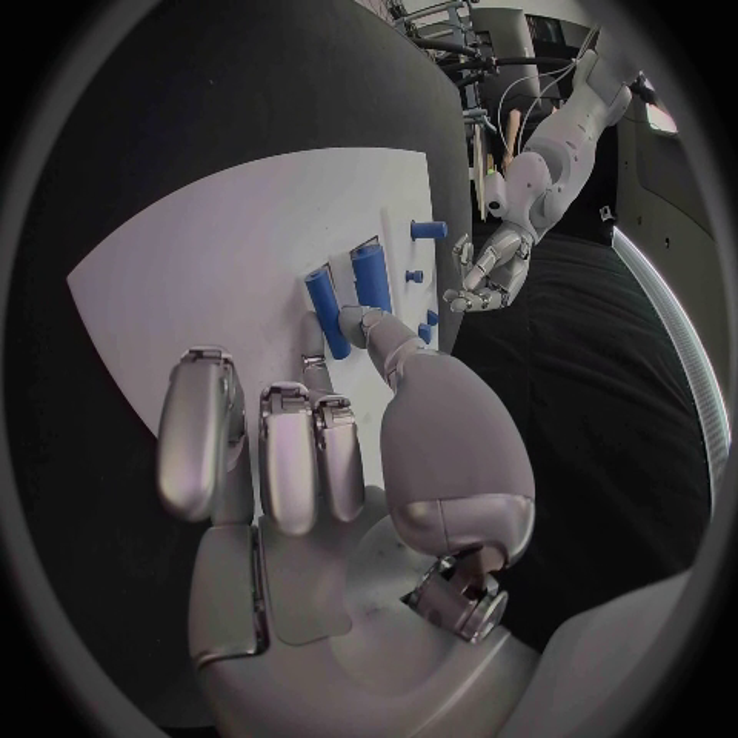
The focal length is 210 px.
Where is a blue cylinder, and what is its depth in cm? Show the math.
Location: (372, 288)
Edge pixels: (356, 281), (387, 276)
Apparent span = √((387 - 356)² + (281 - 276)²) = 31 px
Physical span ≈ 2.4 cm
Distance = focal length · physical span / apparent span = 210 · 2.4 / 31 = 16.3 cm
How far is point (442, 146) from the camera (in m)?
0.313
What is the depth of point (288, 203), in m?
0.112
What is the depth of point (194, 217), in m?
0.072
